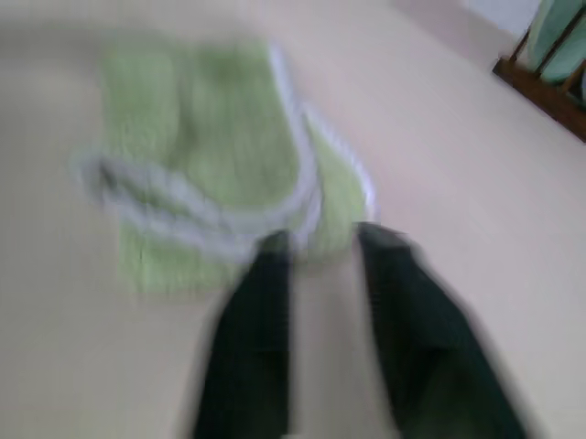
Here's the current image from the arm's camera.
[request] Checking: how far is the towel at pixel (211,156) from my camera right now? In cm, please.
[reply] 16.9
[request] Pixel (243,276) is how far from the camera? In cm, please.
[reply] 7.6
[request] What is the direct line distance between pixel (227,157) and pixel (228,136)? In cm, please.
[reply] 1.7
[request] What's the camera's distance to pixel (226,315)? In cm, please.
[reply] 6.8
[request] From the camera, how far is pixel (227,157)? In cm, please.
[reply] 17.1
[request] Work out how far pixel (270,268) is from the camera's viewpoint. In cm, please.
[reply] 7.7
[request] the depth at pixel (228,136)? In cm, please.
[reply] 18.2
